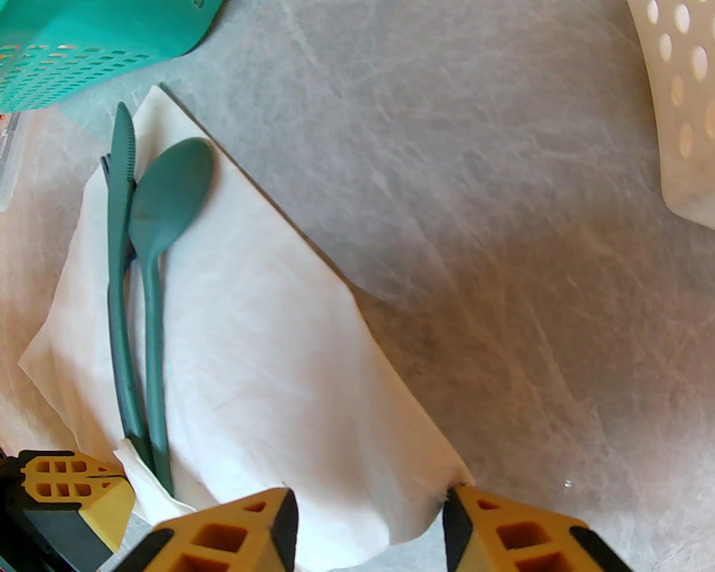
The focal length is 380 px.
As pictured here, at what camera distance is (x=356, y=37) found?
0.099 meters

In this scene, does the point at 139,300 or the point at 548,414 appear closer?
the point at 548,414

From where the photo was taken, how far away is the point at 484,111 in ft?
0.296

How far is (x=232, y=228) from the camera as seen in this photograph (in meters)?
0.116

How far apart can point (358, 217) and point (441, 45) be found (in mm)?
62

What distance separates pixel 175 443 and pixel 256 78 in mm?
145

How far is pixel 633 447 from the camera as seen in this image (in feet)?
0.275

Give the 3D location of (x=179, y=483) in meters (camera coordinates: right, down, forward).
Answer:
(-0.080, 0.077, 0.135)

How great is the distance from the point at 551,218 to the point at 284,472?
113 millimetres

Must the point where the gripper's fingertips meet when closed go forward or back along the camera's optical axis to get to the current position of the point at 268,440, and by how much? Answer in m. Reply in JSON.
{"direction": "forward", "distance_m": 0.027}

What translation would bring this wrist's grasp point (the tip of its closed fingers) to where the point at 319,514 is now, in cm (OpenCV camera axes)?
(-1.7, 2.1, 2.3)

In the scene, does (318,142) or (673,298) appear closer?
(673,298)

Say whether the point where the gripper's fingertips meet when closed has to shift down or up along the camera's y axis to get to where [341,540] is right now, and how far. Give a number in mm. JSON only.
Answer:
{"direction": "down", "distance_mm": 32}

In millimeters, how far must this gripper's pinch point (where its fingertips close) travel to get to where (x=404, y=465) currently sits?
14

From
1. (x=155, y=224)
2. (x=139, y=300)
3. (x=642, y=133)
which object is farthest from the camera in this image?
(x=139, y=300)

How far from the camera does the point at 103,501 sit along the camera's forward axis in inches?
4.73

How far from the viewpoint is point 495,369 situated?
96 mm

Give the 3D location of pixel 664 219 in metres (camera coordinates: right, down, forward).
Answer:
(0.085, -0.025, 0.077)

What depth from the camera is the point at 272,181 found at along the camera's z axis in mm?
111

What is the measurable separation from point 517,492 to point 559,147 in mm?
101

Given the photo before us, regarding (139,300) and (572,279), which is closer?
(572,279)

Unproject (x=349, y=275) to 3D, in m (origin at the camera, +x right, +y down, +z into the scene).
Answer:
(-0.004, -0.009, 0.106)

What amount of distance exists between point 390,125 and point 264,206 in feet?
0.151

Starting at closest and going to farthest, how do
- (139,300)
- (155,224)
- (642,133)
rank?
1. (642,133)
2. (155,224)
3. (139,300)

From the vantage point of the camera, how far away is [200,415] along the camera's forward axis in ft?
0.414

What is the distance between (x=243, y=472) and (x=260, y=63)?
0.149 meters

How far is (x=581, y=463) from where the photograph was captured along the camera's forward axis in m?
0.090
